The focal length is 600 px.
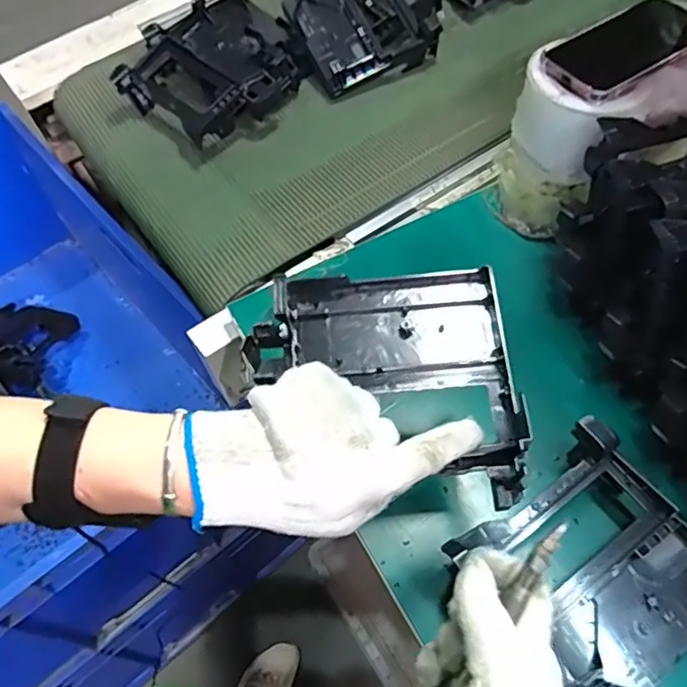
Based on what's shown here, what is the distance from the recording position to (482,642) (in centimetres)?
30.1

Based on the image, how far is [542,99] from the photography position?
1.865 feet

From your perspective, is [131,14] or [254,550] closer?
[131,14]

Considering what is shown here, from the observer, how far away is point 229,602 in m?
1.231

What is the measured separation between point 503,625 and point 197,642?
43.09 inches

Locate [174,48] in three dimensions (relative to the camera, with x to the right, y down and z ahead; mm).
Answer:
(-216, -378, 806)

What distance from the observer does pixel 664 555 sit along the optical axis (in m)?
0.440

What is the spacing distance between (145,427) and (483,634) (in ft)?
0.713

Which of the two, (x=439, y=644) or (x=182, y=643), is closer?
(x=439, y=644)

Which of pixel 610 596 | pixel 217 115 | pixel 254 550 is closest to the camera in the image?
pixel 610 596

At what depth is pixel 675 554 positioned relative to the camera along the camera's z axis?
1.440ft

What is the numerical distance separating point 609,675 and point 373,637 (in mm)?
770

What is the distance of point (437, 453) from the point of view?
36.1 cm

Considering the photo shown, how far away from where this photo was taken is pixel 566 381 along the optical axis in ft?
1.850

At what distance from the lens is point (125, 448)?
337mm

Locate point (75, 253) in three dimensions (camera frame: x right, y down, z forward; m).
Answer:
(-0.593, -0.198, 1.379)

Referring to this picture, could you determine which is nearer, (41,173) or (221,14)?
(221,14)

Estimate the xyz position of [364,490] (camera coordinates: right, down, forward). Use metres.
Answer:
(0.012, 0.083, 0.338)

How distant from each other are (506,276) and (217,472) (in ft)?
1.297

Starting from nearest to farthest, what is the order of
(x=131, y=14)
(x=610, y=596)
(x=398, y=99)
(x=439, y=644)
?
(x=439, y=644) < (x=610, y=596) < (x=398, y=99) < (x=131, y=14)

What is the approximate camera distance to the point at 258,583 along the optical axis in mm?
1269

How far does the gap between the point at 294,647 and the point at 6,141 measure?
3.655 ft

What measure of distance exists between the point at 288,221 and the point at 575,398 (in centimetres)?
38.5
